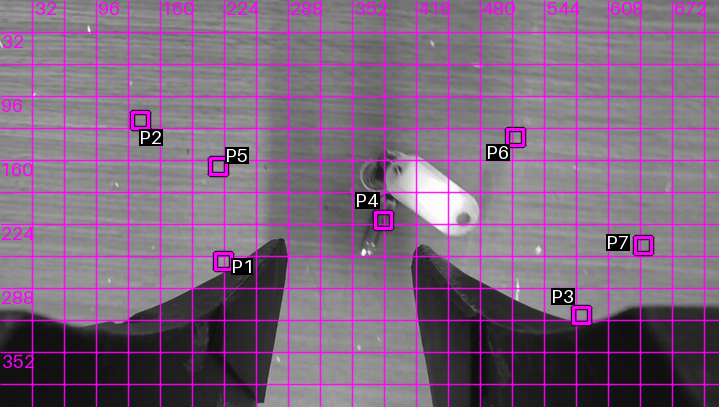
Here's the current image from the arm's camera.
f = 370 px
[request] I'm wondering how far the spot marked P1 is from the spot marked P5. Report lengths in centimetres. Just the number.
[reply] 4.8
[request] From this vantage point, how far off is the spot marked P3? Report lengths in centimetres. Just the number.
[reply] 18.3
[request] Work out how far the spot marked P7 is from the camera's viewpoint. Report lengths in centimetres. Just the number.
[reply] 17.3
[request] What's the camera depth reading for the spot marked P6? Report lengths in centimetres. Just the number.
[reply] 16.4
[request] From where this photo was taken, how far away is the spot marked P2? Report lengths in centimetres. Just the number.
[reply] 17.1
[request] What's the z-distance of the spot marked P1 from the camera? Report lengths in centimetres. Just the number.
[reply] 18.6
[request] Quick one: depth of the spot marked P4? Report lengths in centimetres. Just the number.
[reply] 17.6
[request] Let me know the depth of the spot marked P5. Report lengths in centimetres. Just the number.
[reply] 17.4
